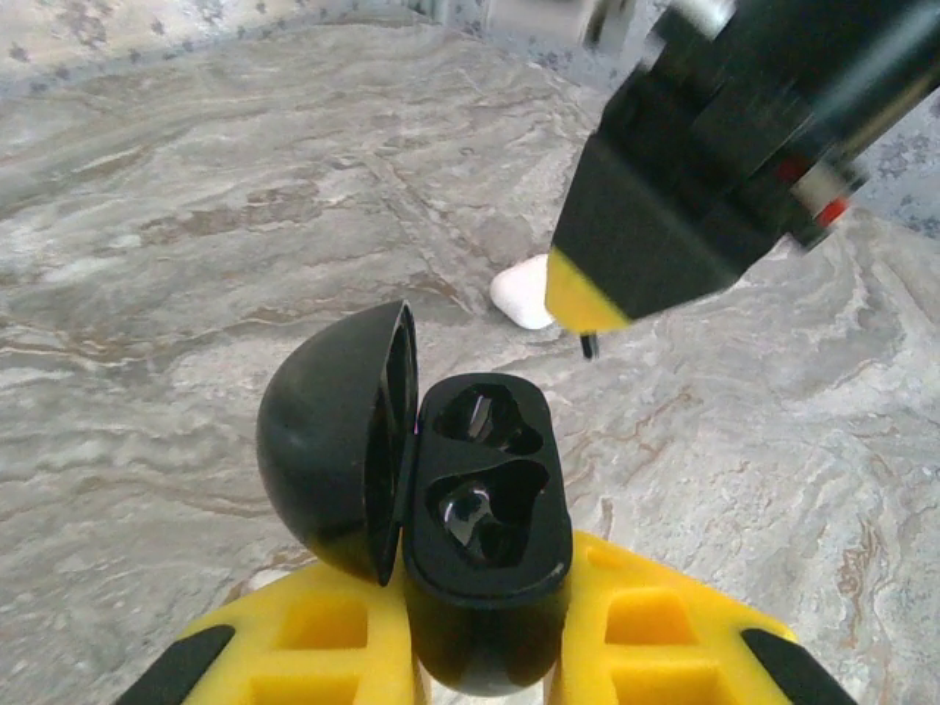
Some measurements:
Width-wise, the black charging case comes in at 45 mm.
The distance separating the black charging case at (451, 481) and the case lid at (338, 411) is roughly 20 mm.
